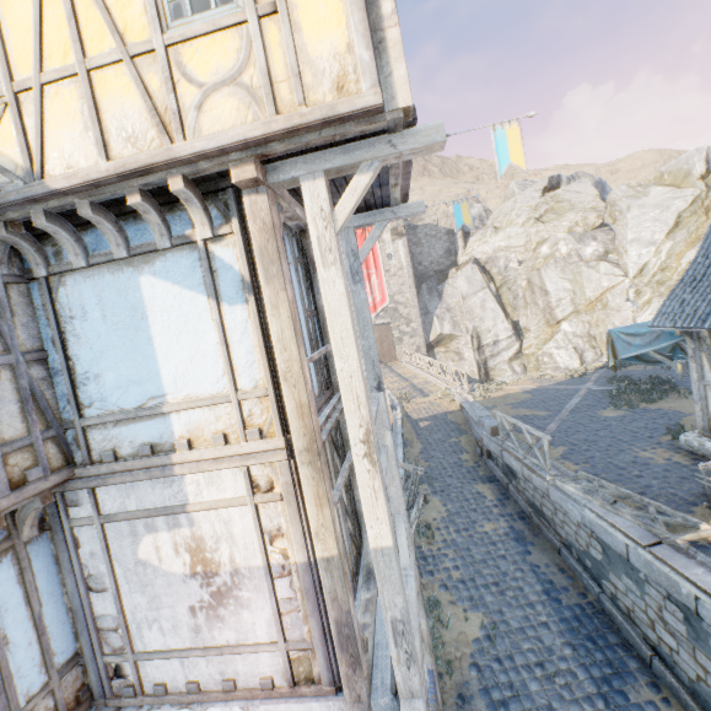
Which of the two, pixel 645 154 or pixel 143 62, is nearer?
pixel 143 62

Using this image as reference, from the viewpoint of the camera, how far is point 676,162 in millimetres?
30169

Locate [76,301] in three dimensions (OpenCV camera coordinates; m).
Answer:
(-3.23, -0.63, 4.46)

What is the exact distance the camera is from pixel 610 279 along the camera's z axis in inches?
1183

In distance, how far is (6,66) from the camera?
141 inches

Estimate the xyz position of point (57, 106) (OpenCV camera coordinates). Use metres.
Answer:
(-2.84, -2.37, 3.61)

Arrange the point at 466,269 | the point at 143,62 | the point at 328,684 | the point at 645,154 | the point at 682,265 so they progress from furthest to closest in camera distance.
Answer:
the point at 645,154
the point at 466,269
the point at 682,265
the point at 328,684
the point at 143,62

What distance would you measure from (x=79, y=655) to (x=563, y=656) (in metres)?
8.69

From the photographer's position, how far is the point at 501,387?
70.1 ft

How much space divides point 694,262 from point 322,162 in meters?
11.9

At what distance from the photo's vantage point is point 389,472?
697 centimetres

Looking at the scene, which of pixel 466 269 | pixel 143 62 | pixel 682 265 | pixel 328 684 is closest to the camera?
pixel 143 62

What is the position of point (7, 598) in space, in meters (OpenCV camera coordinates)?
(-3.87, 2.70, 4.35)

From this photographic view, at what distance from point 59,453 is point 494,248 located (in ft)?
134

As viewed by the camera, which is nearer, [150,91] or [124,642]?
[150,91]

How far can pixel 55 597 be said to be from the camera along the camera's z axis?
15.9 ft

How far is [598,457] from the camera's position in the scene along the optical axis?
11.5 meters

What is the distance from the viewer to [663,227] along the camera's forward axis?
93.7 ft

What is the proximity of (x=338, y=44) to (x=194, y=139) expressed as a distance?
4.91 ft

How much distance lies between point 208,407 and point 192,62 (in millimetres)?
3385

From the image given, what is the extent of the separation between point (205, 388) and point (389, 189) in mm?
3714

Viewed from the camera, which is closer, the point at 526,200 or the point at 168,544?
the point at 168,544

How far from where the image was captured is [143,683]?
4972 mm
